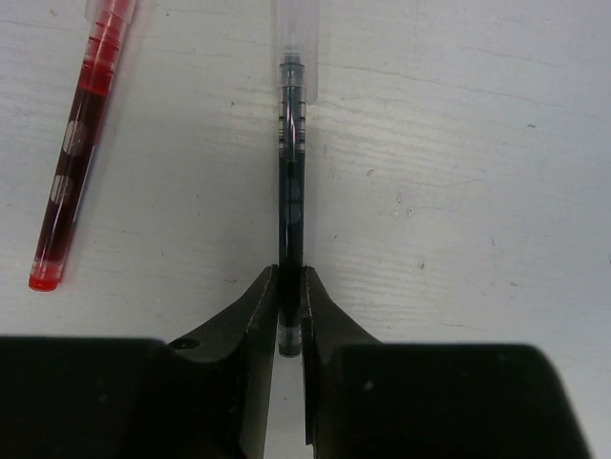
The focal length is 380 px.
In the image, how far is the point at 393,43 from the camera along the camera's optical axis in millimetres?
135

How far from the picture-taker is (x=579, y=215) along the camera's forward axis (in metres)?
0.151

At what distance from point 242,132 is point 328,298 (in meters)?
0.070

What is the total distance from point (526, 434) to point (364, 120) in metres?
0.125

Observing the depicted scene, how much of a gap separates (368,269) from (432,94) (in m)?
0.071

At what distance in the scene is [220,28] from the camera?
0.130 metres

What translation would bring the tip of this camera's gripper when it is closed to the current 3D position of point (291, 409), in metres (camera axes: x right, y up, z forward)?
(0.000, -0.059, 0.012)

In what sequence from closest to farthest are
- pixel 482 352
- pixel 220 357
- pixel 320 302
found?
1. pixel 482 352
2. pixel 220 357
3. pixel 320 302

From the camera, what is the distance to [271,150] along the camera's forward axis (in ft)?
0.458

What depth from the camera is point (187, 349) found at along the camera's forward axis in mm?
70

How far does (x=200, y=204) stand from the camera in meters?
0.142

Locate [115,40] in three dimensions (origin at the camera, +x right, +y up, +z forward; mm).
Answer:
(-64, 65, 125)

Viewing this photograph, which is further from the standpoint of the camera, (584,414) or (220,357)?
(584,414)

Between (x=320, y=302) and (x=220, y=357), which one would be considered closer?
(x=220, y=357)

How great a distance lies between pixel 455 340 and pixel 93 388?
156 mm

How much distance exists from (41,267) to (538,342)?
204mm

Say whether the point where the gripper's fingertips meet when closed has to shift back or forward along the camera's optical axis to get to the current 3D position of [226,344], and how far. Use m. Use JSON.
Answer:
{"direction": "back", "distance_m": 0.075}

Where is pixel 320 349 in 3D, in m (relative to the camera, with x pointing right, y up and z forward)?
(0.003, -0.022, 0.071)

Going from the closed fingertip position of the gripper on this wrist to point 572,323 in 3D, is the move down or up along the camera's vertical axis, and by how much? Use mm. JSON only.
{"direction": "down", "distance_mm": 22}

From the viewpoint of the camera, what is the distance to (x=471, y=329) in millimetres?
159

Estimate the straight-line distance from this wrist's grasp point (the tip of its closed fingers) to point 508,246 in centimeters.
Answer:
9.0

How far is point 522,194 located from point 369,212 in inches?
2.45

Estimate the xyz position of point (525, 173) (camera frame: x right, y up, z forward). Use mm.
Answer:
(87, 24, 147)

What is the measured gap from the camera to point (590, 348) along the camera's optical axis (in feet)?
0.538

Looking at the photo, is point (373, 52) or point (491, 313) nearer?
point (373, 52)

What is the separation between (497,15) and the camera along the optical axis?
5.30 inches

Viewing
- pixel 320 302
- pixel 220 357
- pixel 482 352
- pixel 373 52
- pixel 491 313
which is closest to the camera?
pixel 482 352
